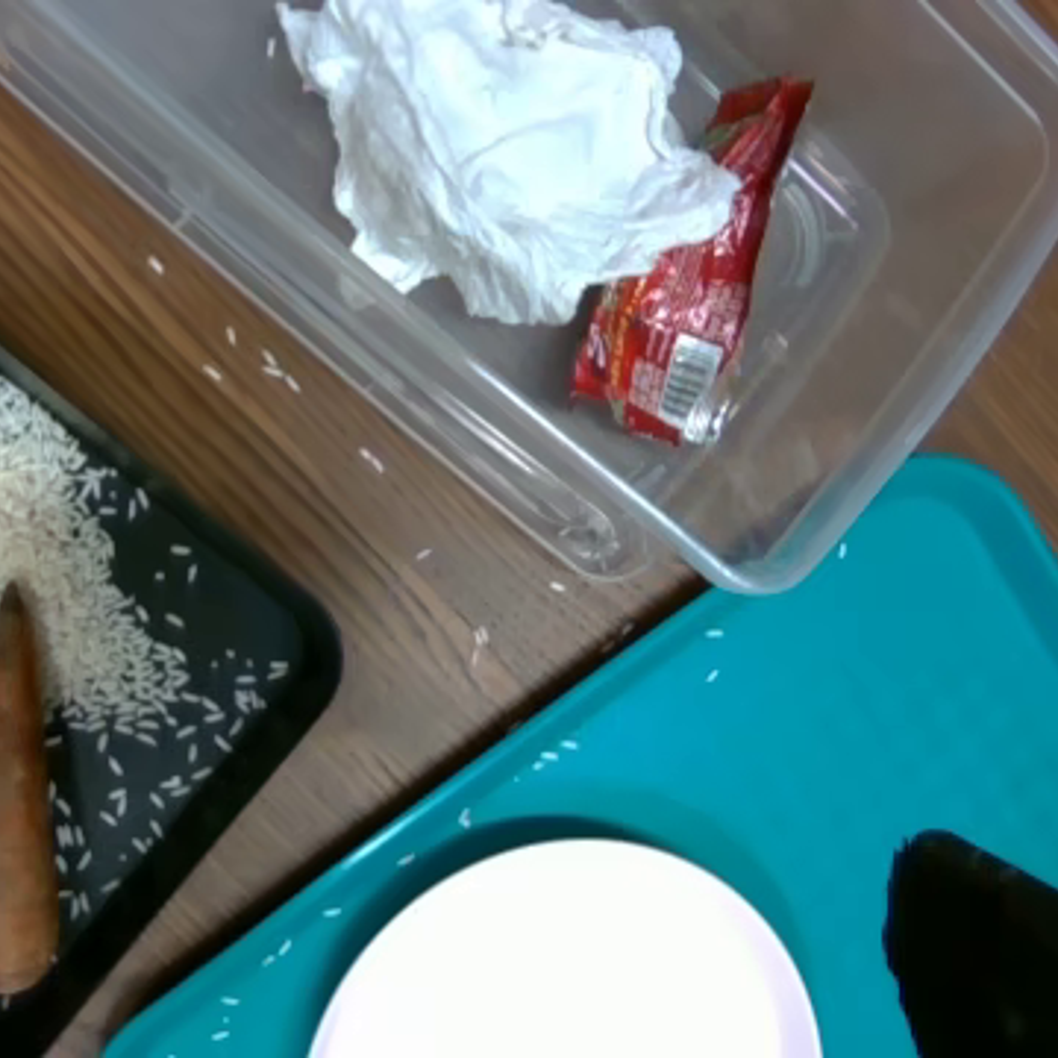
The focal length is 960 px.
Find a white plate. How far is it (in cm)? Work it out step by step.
Location: (589, 953)
Endpoints: (368, 949), (783, 949)
Size in pixels = 783 - 368 = 415 px
True size ≈ 15.1 cm
Depth = focal length * true size / size in pixels = 960 * 15.1 / 415 = 34.9 cm
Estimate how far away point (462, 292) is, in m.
0.31
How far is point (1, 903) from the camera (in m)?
0.29
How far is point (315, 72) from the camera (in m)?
0.30
